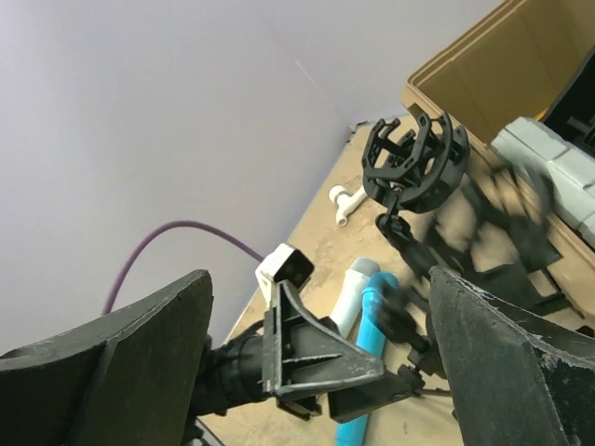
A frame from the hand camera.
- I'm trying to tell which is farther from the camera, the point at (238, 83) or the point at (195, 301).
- The point at (238, 83).
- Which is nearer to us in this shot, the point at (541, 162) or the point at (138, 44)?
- The point at (541, 162).
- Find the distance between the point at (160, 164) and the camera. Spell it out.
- Seventy-eight centimetres.
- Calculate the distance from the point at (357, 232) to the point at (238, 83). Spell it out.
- Forty-two centimetres.
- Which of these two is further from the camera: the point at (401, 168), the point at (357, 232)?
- The point at (357, 232).
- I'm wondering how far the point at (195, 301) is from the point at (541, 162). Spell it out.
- Thirty-two centimetres.
